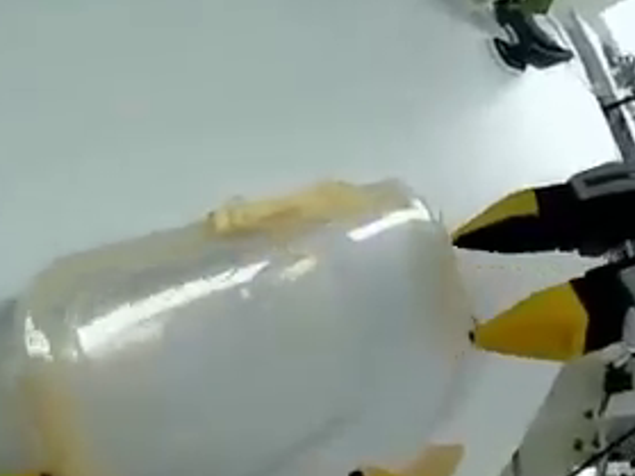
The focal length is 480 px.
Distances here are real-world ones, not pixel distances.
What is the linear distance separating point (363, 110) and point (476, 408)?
0.760ft

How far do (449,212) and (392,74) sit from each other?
0.121 meters

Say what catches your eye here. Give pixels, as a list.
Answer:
- clear plastic food container [240, 383]
- yellow latch [271, 206]

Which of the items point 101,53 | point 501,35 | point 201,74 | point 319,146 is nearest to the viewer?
point 101,53

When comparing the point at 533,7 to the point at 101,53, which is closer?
the point at 101,53

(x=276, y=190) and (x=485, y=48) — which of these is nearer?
(x=276, y=190)

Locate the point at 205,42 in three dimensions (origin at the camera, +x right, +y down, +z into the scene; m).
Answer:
(-0.059, -0.111, 0.250)

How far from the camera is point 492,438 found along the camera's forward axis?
1.121 ft

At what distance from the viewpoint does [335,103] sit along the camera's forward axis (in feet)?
1.025

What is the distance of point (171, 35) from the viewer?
23.5 centimetres

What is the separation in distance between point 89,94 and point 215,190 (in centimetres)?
7.5

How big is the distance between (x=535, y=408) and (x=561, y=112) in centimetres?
62.4

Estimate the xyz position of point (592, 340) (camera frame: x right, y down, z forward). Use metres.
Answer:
(0.115, 0.040, 0.171)

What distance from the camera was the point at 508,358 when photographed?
387 millimetres

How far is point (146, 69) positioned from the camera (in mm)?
217

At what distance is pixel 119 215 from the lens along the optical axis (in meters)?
0.187

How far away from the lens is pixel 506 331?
0.182m

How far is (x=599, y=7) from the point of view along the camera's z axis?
3.865m
